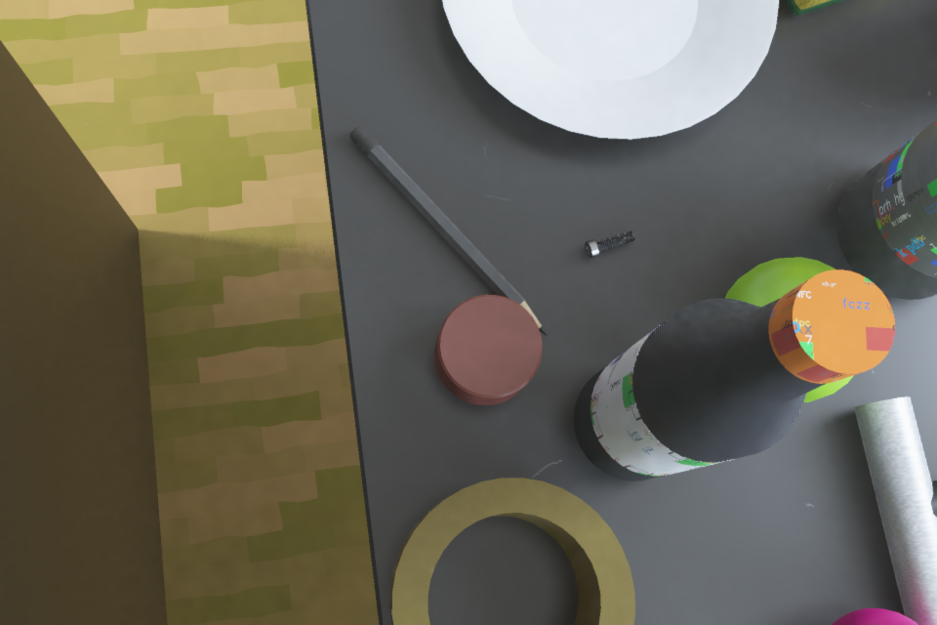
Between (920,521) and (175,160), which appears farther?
(175,160)

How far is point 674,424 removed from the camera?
1.174ft

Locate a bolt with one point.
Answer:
(607, 243)

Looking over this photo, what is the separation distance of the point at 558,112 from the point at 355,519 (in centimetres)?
83.0

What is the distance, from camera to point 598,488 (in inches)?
19.36

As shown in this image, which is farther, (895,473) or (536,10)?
(536,10)

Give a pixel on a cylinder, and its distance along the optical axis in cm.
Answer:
(487, 350), 47.4 cm

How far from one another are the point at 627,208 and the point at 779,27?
14.5 centimetres

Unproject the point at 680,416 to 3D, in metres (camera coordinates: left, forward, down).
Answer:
(-0.076, 0.353, 0.037)

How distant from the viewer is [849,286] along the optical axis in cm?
28.0

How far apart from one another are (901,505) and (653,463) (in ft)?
0.491

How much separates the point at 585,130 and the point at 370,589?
851mm

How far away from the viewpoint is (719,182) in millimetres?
536

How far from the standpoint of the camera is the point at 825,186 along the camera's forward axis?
1.778ft

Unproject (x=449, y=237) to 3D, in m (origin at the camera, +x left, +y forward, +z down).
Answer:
(0.010, 0.506, -0.038)

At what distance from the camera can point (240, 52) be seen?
1368 mm

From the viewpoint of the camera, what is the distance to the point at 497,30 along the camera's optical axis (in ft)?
1.746

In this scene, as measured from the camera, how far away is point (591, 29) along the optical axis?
545mm

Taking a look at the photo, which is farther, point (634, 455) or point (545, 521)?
point (545, 521)
